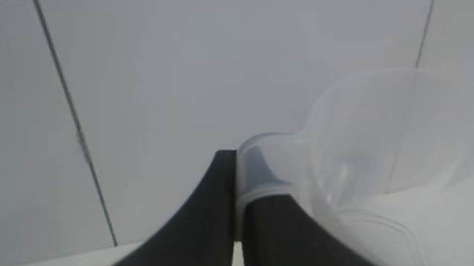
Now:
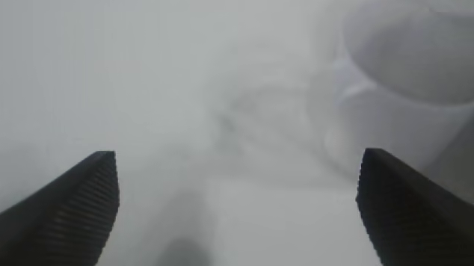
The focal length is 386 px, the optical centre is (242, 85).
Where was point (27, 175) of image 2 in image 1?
out of view
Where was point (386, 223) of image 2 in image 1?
on the gripper
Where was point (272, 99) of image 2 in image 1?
out of view
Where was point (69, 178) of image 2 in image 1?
on the gripper
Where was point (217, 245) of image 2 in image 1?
out of view
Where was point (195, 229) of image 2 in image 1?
out of view
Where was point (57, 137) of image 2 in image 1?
out of view
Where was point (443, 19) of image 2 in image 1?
out of view
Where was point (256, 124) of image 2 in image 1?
out of view
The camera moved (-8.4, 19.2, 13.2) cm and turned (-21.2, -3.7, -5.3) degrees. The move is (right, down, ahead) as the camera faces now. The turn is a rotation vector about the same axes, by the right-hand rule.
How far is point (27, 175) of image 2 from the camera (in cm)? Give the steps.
Match in image 1: out of view, so can't triangulate
Depth ~ 22.3 cm
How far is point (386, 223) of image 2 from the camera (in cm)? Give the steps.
Match in image 1: it moves with the camera, so can't triangulate
Depth ~ 10.5 cm
